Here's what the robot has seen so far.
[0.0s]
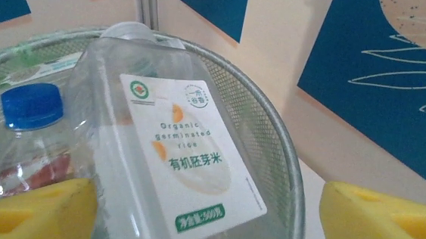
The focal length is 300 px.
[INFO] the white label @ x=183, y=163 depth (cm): 14.3
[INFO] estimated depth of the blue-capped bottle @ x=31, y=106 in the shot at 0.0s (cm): 16.1
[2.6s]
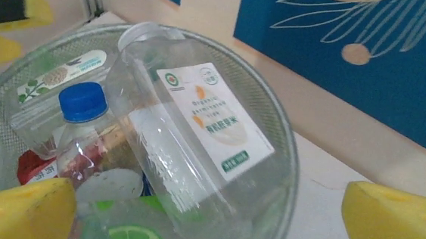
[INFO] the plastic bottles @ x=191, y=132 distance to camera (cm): 19.4
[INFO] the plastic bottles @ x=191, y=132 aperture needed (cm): 8.6
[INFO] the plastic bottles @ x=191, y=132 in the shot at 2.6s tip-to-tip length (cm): 16.8
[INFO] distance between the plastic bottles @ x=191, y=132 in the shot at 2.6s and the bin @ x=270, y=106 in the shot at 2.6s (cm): 10.5
